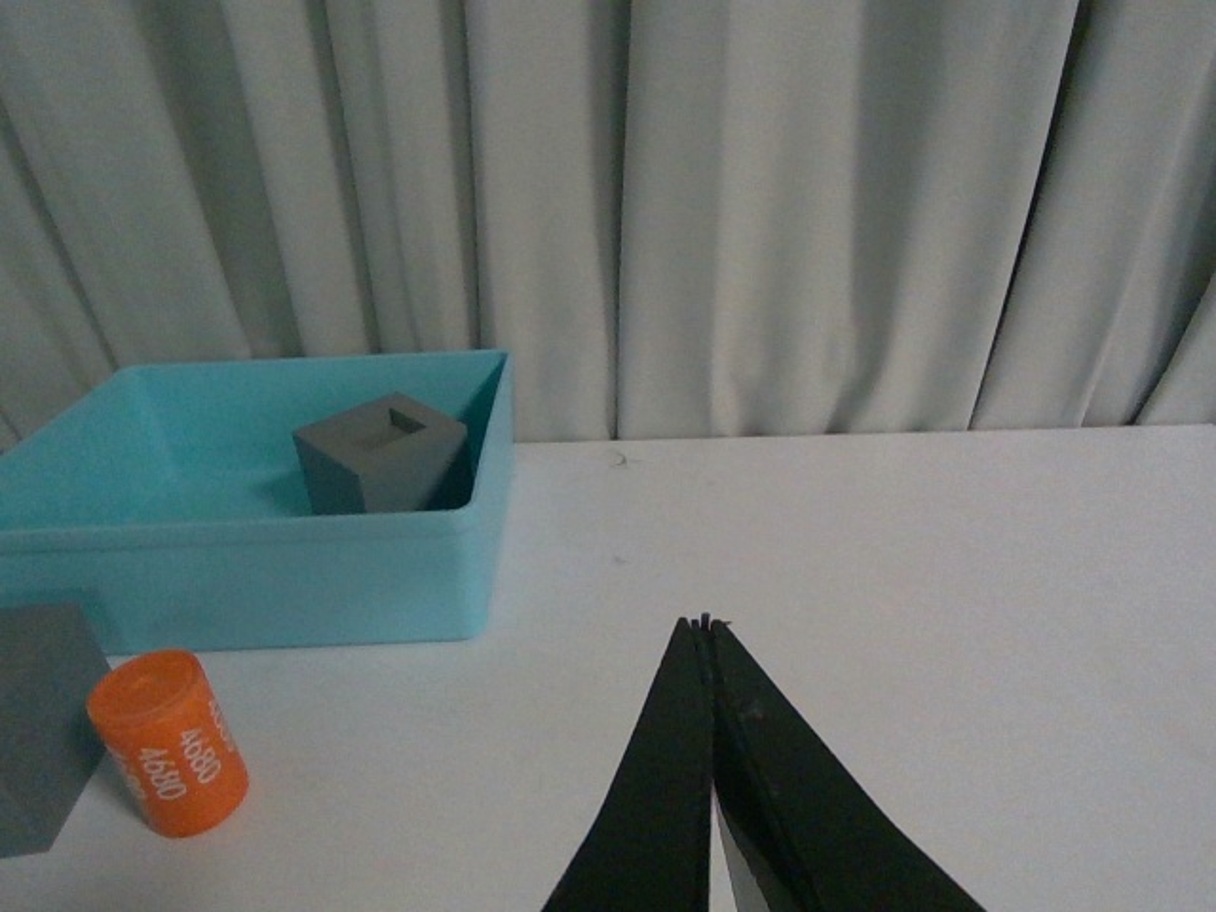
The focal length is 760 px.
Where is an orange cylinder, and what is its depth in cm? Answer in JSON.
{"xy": [168, 743], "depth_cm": 33.5}
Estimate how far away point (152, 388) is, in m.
0.625
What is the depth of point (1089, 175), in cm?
55.1
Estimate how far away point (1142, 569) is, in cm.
52.1
